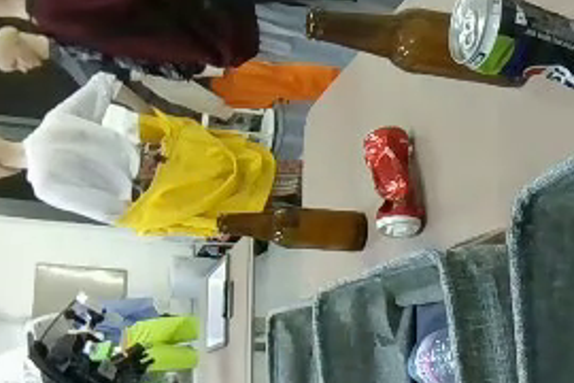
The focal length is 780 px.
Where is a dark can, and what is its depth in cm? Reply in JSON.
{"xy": [504, 37], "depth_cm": 44.7}
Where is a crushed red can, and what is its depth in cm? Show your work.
Pixel: (400, 218)
Opposite edges: (385, 129), (403, 234)
Apparent size = √((403 − 385)² + (234 − 129)²) = 107 px
True size ≈ 12.1 cm
Depth = focal length × true size ÷ apparent size = 780 × 12.1 ÷ 107 = 88.2 cm
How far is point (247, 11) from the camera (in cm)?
226.0
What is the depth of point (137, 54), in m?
2.116
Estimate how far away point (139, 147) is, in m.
2.712
